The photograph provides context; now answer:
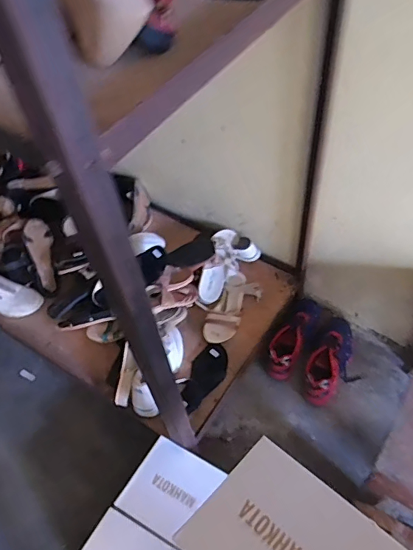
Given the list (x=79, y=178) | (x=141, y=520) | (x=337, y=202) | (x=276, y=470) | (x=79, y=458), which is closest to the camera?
(x=79, y=178)

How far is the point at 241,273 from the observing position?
1.318 m

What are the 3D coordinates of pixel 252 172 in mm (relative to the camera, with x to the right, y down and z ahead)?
(120, -263, 1166)

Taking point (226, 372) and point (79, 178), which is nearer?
point (79, 178)

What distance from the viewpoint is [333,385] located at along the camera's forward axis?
3.881 feet

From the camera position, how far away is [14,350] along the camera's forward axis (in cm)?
141.2

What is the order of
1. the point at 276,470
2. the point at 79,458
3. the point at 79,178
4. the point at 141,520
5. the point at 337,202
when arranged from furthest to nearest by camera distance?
the point at 79,458 → the point at 337,202 → the point at 141,520 → the point at 276,470 → the point at 79,178

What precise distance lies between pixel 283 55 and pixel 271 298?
25.43 inches

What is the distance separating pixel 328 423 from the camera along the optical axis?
3.855 ft

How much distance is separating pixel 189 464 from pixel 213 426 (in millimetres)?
240

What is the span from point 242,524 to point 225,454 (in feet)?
2.040

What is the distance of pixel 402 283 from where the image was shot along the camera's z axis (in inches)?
43.59

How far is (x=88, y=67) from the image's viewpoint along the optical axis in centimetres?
50.3

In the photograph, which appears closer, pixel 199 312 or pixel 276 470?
pixel 276 470

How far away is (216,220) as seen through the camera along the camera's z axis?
4.586ft

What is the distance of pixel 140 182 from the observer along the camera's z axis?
58.82 inches

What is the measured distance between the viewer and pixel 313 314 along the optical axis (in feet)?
4.390

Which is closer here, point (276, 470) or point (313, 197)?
point (276, 470)

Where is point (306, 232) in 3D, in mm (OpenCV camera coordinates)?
(270, -113, 1192)

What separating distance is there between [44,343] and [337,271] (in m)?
0.825

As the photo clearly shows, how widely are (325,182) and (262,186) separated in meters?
0.194

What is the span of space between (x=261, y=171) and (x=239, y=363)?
50.2 centimetres

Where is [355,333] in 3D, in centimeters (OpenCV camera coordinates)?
(45.3, 17.9, 133.0)
